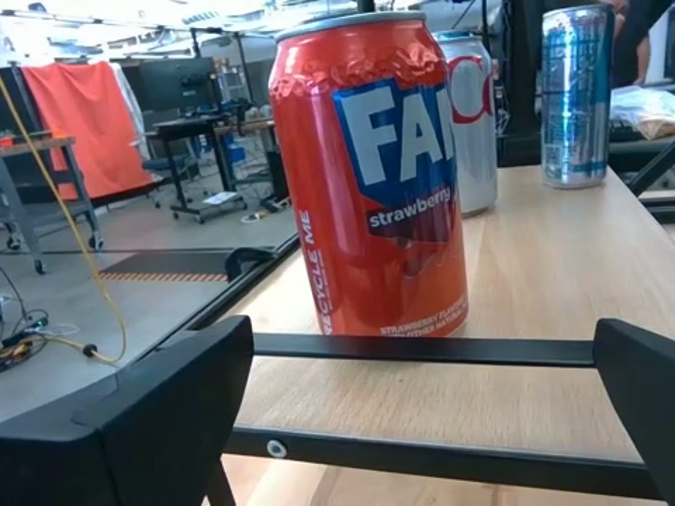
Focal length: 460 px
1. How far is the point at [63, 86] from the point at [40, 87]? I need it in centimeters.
21.5 cm
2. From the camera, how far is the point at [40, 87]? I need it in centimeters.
505.4 cm
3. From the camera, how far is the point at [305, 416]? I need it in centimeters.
15.5 cm
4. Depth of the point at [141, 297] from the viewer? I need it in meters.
3.204 m
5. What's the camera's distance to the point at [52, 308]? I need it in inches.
130.5 in
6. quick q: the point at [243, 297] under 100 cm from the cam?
yes
